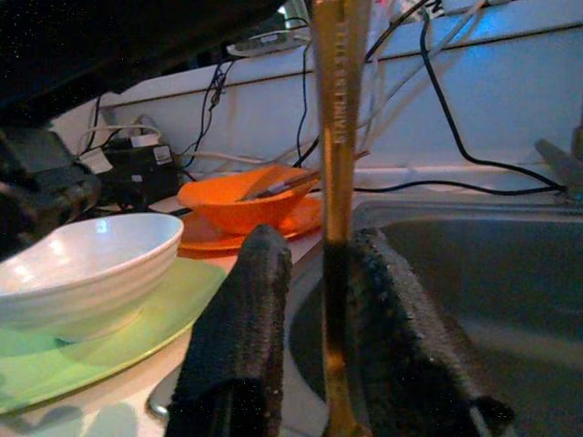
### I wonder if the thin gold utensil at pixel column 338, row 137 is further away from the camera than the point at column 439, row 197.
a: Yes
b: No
b

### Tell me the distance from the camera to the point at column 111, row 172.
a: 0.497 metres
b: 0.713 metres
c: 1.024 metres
b

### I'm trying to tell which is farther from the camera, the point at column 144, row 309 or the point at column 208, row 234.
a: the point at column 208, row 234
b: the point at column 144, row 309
a

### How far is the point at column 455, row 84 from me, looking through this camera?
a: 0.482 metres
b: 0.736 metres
a

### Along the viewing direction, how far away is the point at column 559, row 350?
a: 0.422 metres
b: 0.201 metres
a

